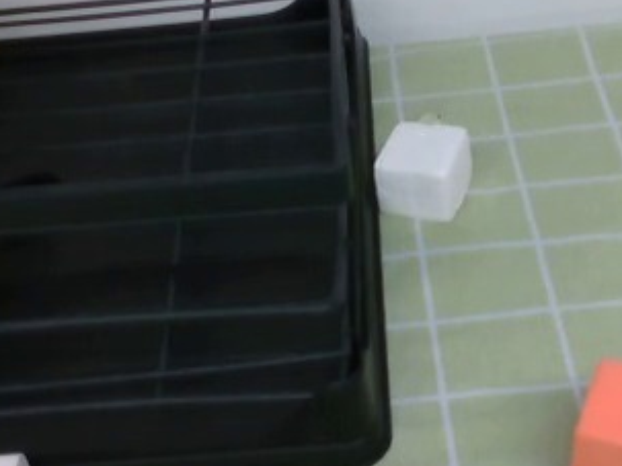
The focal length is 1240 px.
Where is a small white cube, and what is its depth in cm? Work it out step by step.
Position in the image: (423, 163)
Edges: (420, 217), (426, 123)
Size in the image = √((426 − 420)² + (217 − 123)²) = 94 px
Real size ≈ 4.6 cm
Depth = focal length × real size / size in the image = 1240 × 4.6 / 94 = 60.7 cm
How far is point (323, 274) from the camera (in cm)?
53.6
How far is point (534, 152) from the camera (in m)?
0.62
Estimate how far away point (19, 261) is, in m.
0.55
